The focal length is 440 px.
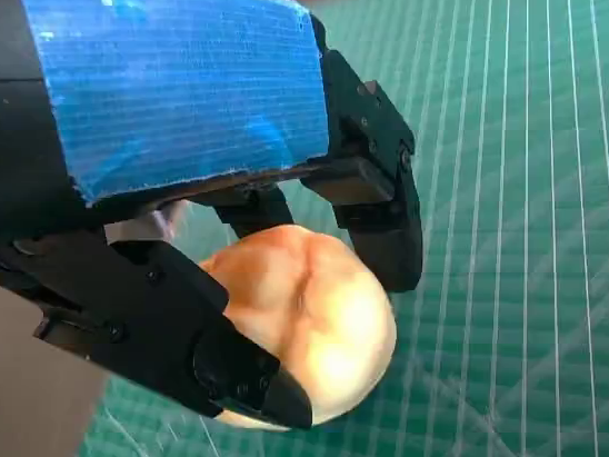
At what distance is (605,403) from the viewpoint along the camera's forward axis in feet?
0.40

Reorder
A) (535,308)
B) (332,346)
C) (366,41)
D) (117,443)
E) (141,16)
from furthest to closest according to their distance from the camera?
(366,41) → (117,443) → (535,308) → (332,346) → (141,16)

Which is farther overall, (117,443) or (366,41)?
(366,41)

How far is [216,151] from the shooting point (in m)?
0.07

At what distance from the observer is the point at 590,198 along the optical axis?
158 millimetres

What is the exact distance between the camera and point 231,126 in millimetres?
69

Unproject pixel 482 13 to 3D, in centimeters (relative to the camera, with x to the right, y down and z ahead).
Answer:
(9.9, -11.9, 24.0)

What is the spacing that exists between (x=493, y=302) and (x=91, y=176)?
0.14 meters

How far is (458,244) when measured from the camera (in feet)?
0.57

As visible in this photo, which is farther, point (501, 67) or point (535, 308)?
point (501, 67)

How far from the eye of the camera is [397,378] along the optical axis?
156 millimetres

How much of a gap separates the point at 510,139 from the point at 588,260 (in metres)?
0.07

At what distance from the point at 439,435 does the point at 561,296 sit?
6.3 centimetres

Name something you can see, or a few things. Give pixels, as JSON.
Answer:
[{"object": "pale round bun", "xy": [307, 331]}]

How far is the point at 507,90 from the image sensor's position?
0.668 ft

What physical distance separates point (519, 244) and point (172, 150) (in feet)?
0.46

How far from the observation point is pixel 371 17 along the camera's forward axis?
0.29m

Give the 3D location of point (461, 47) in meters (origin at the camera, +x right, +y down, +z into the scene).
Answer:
(0.085, -0.098, 0.234)
